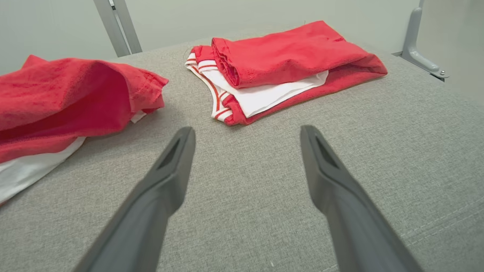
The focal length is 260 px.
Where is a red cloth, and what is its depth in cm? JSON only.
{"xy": [65, 99], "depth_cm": 22.3}
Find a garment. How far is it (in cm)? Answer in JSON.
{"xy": [360, 67], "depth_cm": 33.3}
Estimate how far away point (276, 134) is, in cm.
27.0
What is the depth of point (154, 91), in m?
0.245
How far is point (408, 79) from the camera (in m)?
0.337
